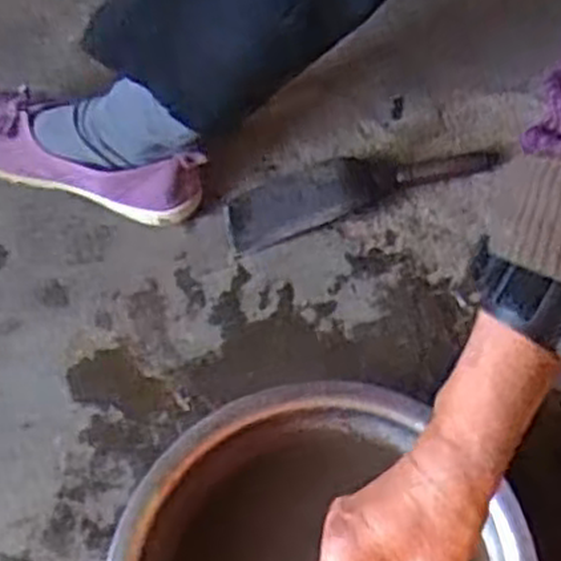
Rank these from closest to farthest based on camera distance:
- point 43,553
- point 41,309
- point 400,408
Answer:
point 400,408 → point 43,553 → point 41,309

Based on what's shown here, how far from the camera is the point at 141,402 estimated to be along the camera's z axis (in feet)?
2.414

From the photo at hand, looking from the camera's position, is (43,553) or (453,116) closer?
(43,553)

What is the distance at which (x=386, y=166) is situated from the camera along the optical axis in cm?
77.6

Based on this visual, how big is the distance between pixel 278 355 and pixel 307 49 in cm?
25.1

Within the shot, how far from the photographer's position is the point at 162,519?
23.79 inches

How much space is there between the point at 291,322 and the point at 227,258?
0.084 meters

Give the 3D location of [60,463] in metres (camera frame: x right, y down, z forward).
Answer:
(-0.176, 0.148, 0.720)

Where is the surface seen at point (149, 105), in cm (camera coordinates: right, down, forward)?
(-10.0, -13.5, 68.9)

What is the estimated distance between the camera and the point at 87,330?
0.758 meters

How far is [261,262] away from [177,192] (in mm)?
93

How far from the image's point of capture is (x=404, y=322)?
2.397 feet

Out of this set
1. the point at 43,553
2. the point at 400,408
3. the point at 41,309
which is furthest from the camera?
the point at 41,309

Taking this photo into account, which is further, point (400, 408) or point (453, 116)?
point (453, 116)

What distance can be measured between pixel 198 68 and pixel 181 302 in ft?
0.707

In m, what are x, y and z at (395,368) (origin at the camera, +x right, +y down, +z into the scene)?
(0.096, 0.073, 0.712)

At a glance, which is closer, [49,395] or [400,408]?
[400,408]

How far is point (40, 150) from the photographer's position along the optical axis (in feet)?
2.422

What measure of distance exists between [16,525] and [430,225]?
0.424m

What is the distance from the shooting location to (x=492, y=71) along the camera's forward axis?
2.671 ft

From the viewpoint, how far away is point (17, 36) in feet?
2.892

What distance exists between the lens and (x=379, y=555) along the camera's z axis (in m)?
0.377

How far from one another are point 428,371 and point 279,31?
294 mm
